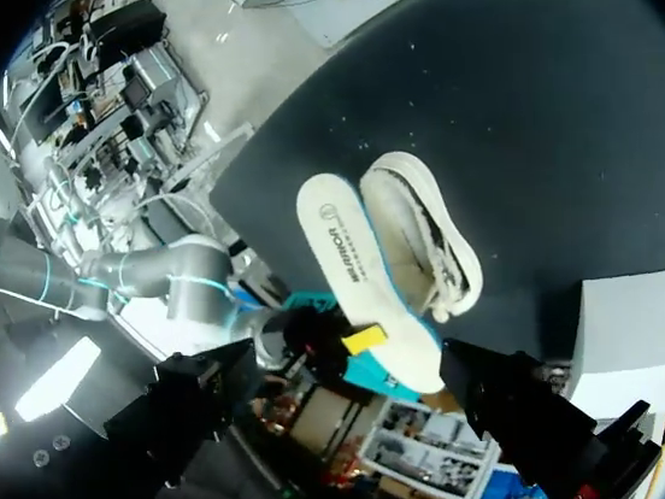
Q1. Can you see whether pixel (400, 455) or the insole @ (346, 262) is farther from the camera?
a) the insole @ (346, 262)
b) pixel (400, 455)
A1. b

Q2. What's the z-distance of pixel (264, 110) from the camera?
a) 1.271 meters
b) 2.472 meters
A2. a

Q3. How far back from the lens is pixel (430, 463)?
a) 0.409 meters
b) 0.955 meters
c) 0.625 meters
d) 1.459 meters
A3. d

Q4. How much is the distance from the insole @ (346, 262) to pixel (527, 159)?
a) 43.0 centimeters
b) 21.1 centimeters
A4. b

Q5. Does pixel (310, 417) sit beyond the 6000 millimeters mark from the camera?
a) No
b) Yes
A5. a

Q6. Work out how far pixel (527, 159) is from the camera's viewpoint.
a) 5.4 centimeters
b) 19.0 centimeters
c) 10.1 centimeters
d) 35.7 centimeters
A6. b

